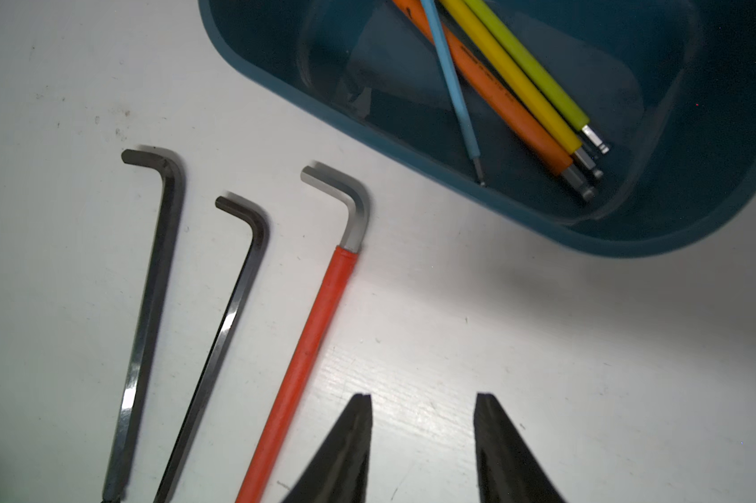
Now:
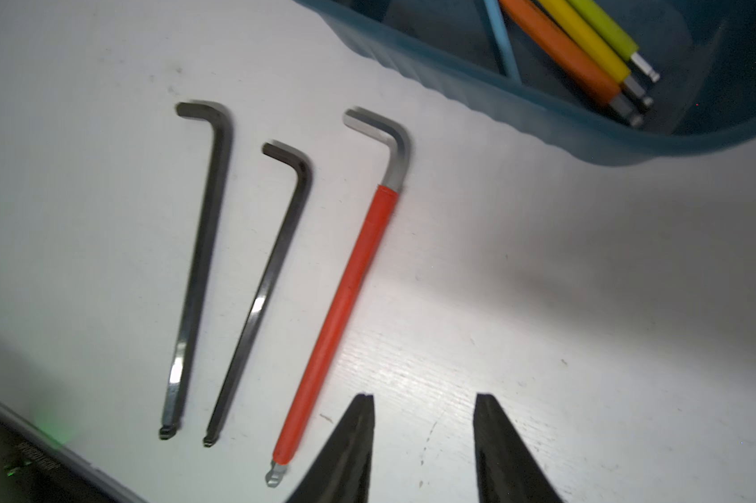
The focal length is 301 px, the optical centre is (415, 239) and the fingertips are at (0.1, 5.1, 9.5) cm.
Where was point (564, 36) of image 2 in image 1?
[519, 106]
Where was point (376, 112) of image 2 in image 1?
[334, 167]
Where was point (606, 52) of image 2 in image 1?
[559, 123]
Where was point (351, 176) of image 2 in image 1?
[309, 232]
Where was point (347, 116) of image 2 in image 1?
[304, 173]
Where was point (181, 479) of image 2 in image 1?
out of view
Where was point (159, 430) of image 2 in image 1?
out of view
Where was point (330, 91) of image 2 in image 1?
[286, 143]
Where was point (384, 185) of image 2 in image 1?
[342, 247]
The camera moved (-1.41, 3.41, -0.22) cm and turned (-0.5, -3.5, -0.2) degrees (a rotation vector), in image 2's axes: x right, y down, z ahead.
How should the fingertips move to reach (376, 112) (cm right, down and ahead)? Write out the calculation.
In image 1: (334, 167)
Lens distortion: small
With the camera's turn undone = (334, 167) rotated by (0.5, 3.5, 0.2) degrees = (354, 165)
Shift in y = 165 - 112 = 53 px
Pixels from centre = 165 - 239 = -74 px
Depth = (focal length * move down - pixels from centre * move ahead) / shift = (301 * 3.41 - (-74) * (-0.22)) / 53 = (1026.41 - 16.28) / 53 = 1010.13 / 53 = 19.1 cm
Right of the camera ≈ -2.5 cm
Down from the camera ≈ -7.5 cm
Offset = (right, down, depth) - fingertips = (-2.5, -7.5, 19.1) - (0.1, 5.1, 9.5) = (-2.6, -12.6, 9.6) cm
Would the fingertips close on that exact spot? no
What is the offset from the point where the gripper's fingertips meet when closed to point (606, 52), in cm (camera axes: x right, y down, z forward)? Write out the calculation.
In image 1: (559, 123)
Lens distortion: small
With the camera's turn undone = (559, 123) rotated by (0.5, 3.5, 0.2) degrees = (583, 117)
Shift in y = 117 - 52 = 65 px
Pixels from centre = 117 - 239 = -122 px
Depth = (focal length * move down - pixels from centre * move ahead) / shift = (301 * 3.41 - (-122) * (-0.22)) / 65 = (1026.41 - 26.84) / 65 = 999.57 / 65 = 15.4 cm
Right of the camera ≈ 9.8 cm
Down from the camera ≈ -9.0 cm
Offset = (right, down, depth) - fingertips = (9.8, -9.0, 15.4) - (0.1, 5.1, 9.5) = (9.7, -14.1, 5.9) cm
Would the fingertips close on that exact spot? no
